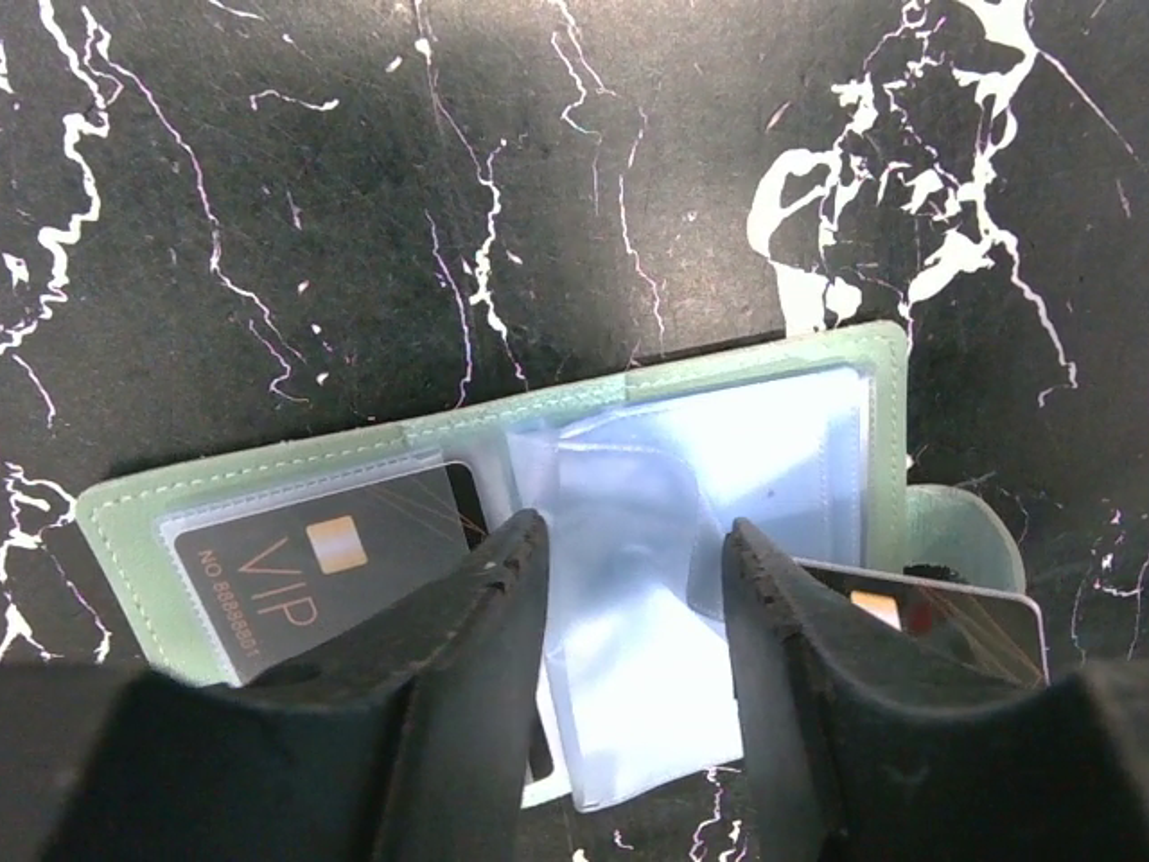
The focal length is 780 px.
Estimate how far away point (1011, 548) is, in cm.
18.5
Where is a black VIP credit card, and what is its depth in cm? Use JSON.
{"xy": [302, 566], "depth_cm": 15.4}
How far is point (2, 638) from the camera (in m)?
0.15
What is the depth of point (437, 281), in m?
0.14
